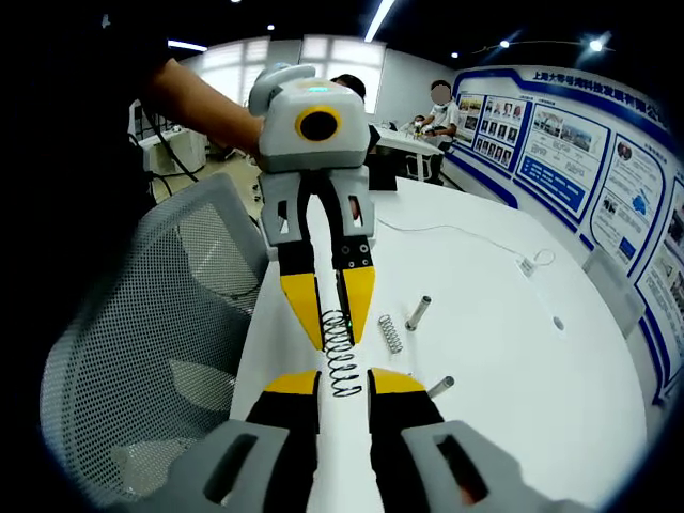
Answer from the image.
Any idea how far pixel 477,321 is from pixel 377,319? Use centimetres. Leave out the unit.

17.0

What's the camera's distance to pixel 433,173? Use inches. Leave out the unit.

96.3

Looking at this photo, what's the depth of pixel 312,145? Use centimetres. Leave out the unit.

13.4

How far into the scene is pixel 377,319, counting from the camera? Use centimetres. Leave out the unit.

29.5

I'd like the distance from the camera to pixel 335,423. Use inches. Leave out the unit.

7.2

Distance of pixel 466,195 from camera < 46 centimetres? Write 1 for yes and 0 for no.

0

